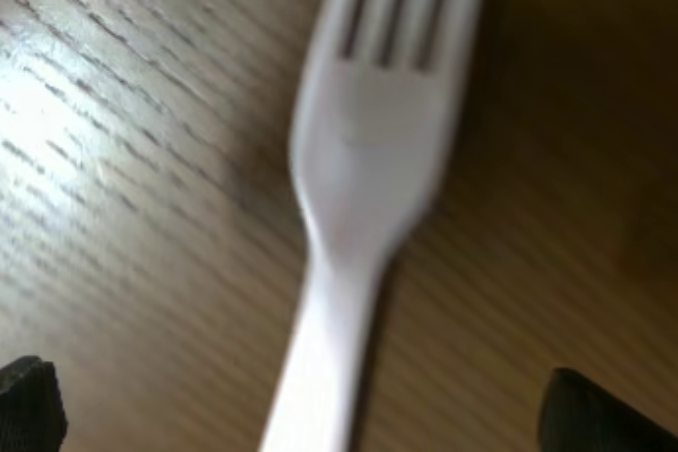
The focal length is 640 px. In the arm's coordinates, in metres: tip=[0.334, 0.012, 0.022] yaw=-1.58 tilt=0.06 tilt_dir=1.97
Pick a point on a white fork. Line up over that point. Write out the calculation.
White fork: at (386, 63)
Where the gripper would land: (301, 283)
Gap right in the image: about 0.014 m
Gap up in the image: about 0.044 m
Image right, in the arm's axes = (cos(yaw), sin(yaw)) = (cos(-1.58), sin(-1.58)) = (-0.009, -1.000)
Image up, in the arm's axes = (-sin(yaw), cos(yaw)) = (1.000, -0.009)
Move = gap right * image right + gap up * image up = 0.014 * (-0.009, -1.000) + 0.044 * (1.000, -0.009) = (0.044, -0.014) m
New position = tip + move = (0.334, 0.012) + (0.044, -0.014) = (0.378, -0.002) m
Distance to move = sqrt(0.044^2 + (-0.014)^2) = 0.046 m
Lined up before moving (within 0.02 m)? 0.046 >= 0.02, so no
